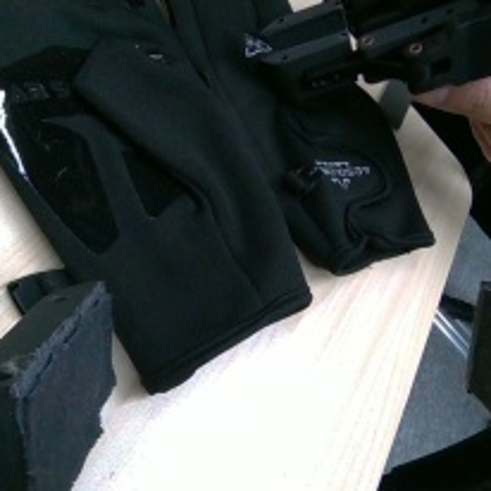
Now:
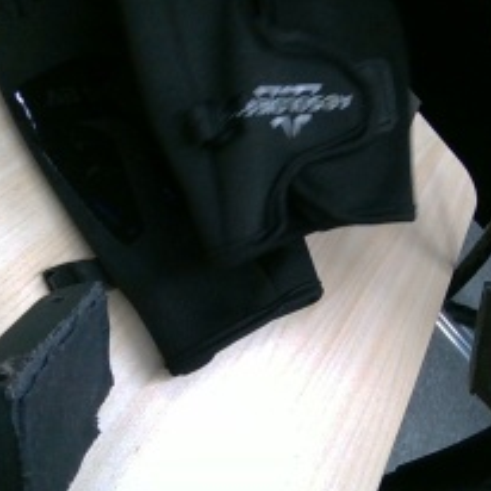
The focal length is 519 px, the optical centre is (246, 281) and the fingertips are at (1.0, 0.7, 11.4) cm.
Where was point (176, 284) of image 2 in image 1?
[153, 296]
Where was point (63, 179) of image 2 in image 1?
[29, 183]
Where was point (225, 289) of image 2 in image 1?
[207, 299]
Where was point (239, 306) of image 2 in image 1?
[223, 317]
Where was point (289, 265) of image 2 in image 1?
[275, 273]
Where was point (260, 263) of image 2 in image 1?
[245, 271]
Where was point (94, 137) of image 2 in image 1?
[63, 136]
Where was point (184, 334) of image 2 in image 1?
[163, 349]
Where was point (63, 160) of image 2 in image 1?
[28, 162]
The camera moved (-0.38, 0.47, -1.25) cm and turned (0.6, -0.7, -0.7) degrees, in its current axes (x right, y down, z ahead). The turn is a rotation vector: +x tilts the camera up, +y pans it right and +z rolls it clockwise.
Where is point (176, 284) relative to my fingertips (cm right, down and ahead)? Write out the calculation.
Match in image 1: (153, 296)
Lens distortion: small
Corrected for the turn = (153, 296) rotated by (-0.6, 0.7, 0.7) degrees = (159, 300)
Disparity in x = 159 − 176 = -17 px
Pixels from centre = 159 − 246 = -87 px
Depth = (focal length × move right − pixels from centre × move ahead) ÷ disparity = (519 × (-0.38) − (-87) × (-1.25)) ÷ (-17) = (-197.22 − 108.75) ÷ (-17) = -305.97 ÷ (-17) = 18.0 cm
Right of the camera = (x − centre x) × depth ÷ focal length = (176 − 246) × 18.0 ÷ 519 = -2.4 cm
Down from the camera = (y − centre y) × depth ÷ focal length = (284 − 281) × 18.0 ÷ 519 = 0.1 cm
From the fingertips = (right, down, depth) − fingertips = (-2.4, 0.1, 18.0) − (1.0, 0.7, 11.4) = (-3.4, -0.6, 6.6) cm
Between the fingers? no
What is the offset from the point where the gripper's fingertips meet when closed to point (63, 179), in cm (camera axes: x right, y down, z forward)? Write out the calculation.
Match in image 1: (29, 183)
Lens distortion: small
Corrected for the turn = (29, 183) rotated by (-0.6, 0.7, 0.7) degrees = (38, 187)
Disparity in x = 38 − 63 = -25 px
Pixels from centre = 38 − 246 = -208 px
Depth = (focal length × move right − pixels from centre × move ahead) ÷ disparity = (519 × (-0.38) − (-208) × (-1.25)) ÷ (-25) = (-197.22 − 260) ÷ (-25) = -457.22 ÷ (-25) = 18.3 cm
Right of the camera = (x − centre x) × depth ÷ focal length = (63 − 246) × 18.3 ÷ 519 = -6.5 cm
Down from the camera = (y − centre y) × depth ÷ focal length = (179 − 281) × 18.3 ÷ 519 = -3.6 cm
From the fingertips = (right, down, depth) − fingertips = (-6.5, -3.6, 18.3) − (1.0, 0.7, 11.4) = (-7.5, -4.3, 6.9) cm
Between the fingers? no
